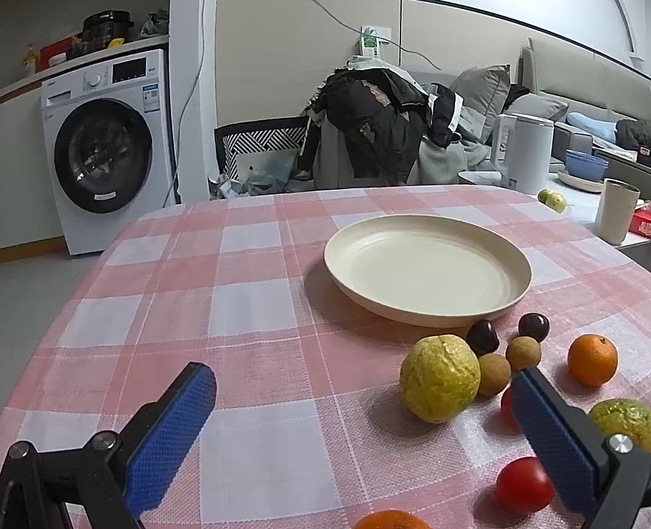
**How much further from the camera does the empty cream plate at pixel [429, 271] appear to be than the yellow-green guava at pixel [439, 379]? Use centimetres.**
About 19.2cm.

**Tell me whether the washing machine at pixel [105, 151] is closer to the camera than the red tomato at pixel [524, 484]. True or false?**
False.

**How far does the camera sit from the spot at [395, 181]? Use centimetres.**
About 138.5cm.

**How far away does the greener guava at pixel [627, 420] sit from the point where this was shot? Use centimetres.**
About 13.7cm.

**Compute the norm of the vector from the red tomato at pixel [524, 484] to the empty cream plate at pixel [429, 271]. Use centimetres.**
About 27.4cm.

